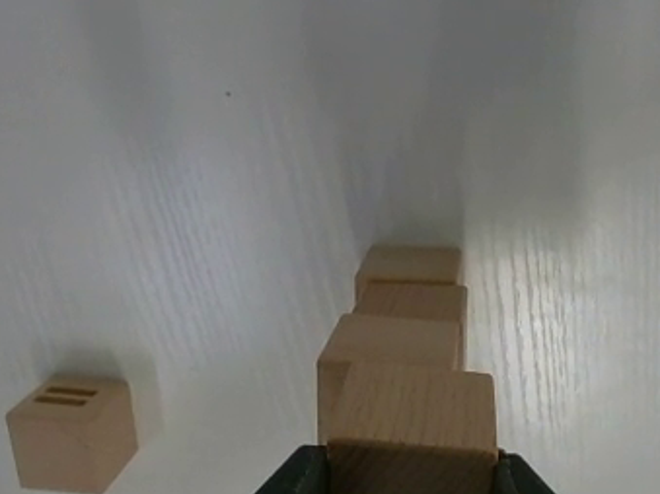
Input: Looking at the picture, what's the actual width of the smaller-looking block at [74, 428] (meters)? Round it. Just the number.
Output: 0.04
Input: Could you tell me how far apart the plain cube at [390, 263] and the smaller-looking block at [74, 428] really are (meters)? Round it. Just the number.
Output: 0.12
